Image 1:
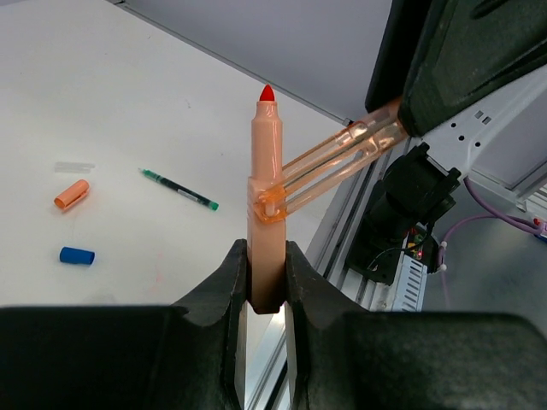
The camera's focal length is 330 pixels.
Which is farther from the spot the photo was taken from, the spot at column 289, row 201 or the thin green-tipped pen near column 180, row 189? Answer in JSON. {"result": "thin green-tipped pen near column 180, row 189"}
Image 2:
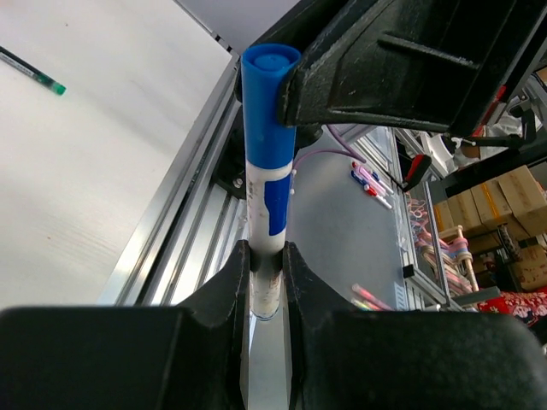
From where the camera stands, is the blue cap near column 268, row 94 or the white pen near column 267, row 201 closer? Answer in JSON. {"result": "blue cap"}
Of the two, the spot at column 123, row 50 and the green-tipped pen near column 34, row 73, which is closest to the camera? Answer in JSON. {"result": "green-tipped pen near column 34, row 73"}
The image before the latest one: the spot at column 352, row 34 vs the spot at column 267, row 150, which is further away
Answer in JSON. {"result": "spot at column 352, row 34"}
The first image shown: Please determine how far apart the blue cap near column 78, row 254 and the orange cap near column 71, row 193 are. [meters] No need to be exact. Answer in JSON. {"result_m": 0.08}
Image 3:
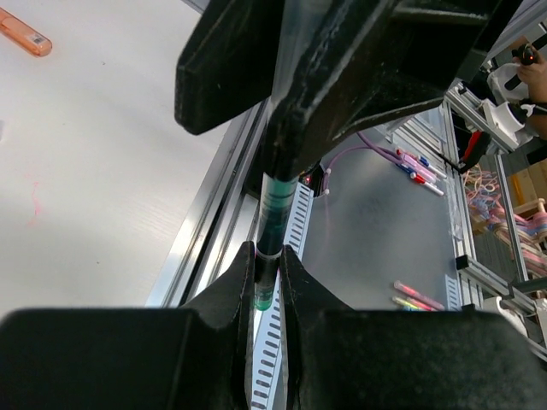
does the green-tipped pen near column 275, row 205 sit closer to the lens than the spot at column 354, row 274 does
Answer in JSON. {"result": true}
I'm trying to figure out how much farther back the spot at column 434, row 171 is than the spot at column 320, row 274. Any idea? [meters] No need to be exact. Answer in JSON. {"result_m": 0.33}
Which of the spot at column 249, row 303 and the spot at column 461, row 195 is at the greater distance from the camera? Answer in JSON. {"result": "spot at column 461, row 195"}
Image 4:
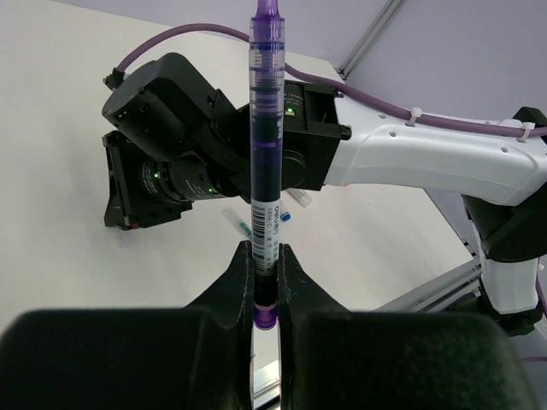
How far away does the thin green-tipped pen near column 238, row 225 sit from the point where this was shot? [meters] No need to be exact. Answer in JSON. {"result_m": 0.50}
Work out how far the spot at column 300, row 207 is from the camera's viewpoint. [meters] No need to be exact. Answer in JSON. {"result_m": 0.59}
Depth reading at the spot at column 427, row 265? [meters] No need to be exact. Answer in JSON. {"result_m": 0.67}
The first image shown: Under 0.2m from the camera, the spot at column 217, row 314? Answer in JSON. {"result": true}
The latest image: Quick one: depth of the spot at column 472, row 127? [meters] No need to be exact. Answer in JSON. {"result_m": 0.26}
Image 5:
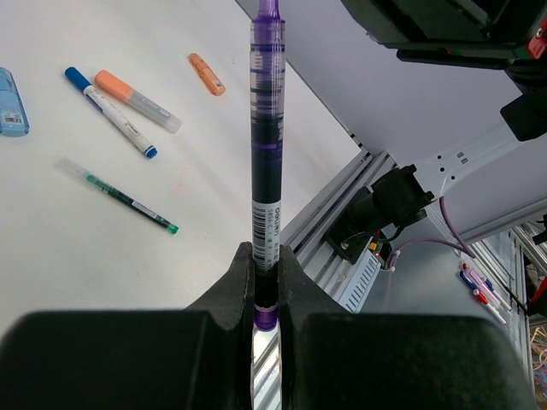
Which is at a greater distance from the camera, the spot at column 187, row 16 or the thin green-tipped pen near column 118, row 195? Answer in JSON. {"result": "spot at column 187, row 16"}
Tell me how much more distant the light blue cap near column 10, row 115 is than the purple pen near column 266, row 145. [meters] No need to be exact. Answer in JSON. {"result_m": 0.23}
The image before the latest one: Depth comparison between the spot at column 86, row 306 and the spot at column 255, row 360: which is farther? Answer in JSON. {"result": "spot at column 255, row 360"}
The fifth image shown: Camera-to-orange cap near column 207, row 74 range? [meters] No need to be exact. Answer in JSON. {"result_m": 0.55}
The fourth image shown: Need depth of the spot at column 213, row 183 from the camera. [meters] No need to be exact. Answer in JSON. {"result_m": 0.26}
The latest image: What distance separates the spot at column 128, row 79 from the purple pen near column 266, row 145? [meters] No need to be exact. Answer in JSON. {"result_m": 0.45}
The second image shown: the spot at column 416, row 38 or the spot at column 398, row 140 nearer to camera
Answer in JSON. {"result": "spot at column 416, row 38"}
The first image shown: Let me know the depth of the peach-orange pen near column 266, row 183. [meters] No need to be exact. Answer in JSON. {"result_m": 0.11}
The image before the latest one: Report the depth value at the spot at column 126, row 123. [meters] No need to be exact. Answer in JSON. {"result_m": 0.23}
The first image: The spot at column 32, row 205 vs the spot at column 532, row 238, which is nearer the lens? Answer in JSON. {"result": "spot at column 32, row 205"}
